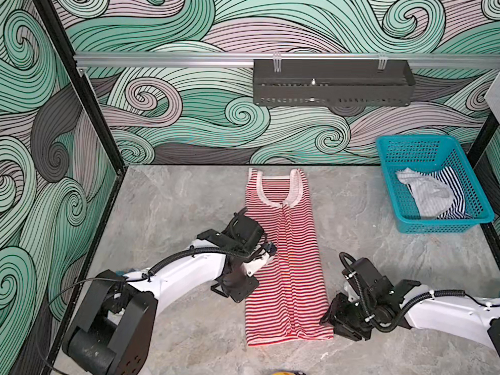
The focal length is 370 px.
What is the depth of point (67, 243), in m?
0.983
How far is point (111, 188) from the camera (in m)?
1.236
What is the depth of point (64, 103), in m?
0.970
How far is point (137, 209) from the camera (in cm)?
112.3
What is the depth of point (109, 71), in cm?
101.4
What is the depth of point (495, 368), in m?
0.828
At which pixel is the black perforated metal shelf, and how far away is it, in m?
(382, 81), 0.970 m
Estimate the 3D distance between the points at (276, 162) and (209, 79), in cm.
36.5
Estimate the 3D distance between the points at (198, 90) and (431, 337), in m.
0.897
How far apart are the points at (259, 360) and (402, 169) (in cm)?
73.8
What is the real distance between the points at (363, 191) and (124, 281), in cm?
84.5
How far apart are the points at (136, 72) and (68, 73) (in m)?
0.172
